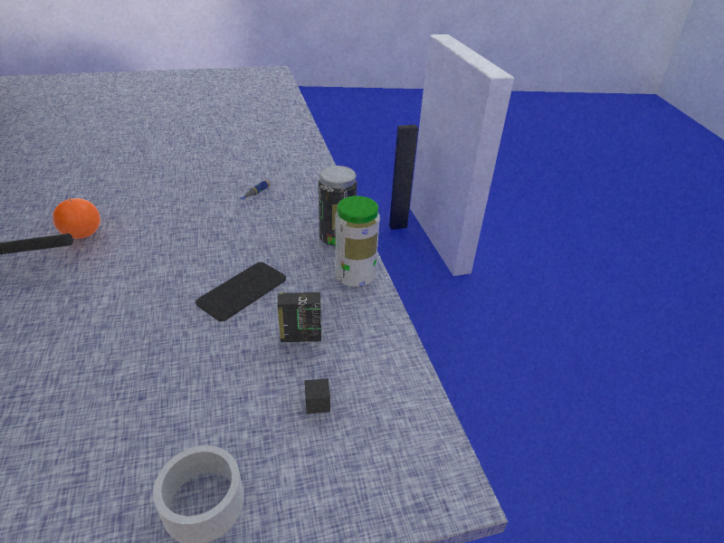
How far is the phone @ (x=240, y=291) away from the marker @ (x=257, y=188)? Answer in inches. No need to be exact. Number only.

14

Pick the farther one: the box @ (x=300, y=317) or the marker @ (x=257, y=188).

marker

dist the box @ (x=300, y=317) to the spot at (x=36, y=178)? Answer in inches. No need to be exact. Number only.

33

